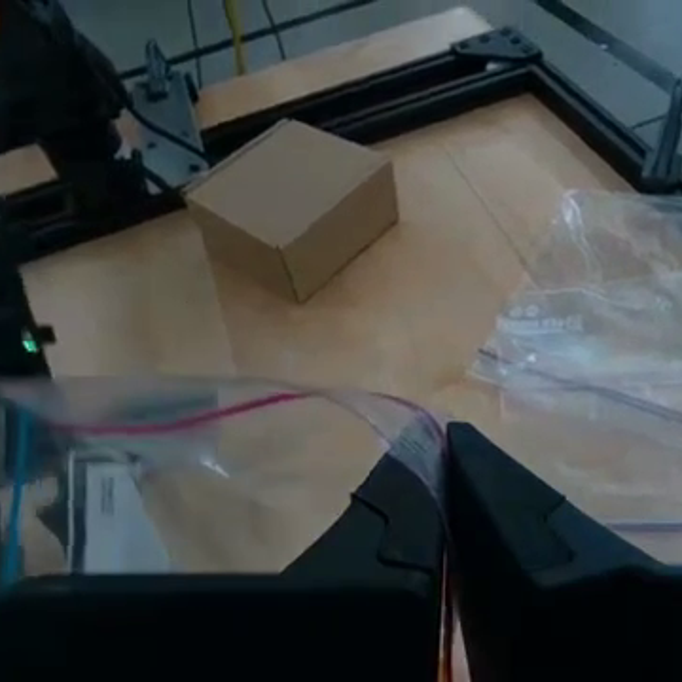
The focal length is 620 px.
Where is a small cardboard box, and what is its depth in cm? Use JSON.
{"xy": [296, 201], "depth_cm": 39.8}
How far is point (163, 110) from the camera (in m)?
0.555
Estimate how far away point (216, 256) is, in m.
0.452
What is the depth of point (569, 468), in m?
0.310
